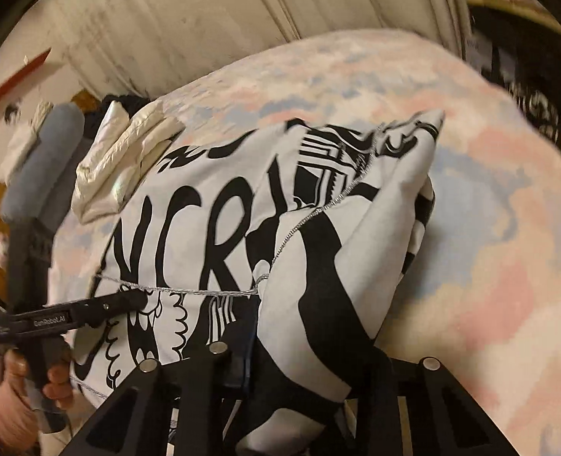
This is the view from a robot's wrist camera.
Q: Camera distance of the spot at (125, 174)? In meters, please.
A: 0.507
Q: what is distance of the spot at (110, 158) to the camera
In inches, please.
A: 19.5
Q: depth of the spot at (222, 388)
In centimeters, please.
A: 6.2
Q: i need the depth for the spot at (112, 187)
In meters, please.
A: 0.484
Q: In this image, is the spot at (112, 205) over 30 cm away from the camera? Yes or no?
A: yes
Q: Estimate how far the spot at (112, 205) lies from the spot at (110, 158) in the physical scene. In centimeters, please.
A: 14.1
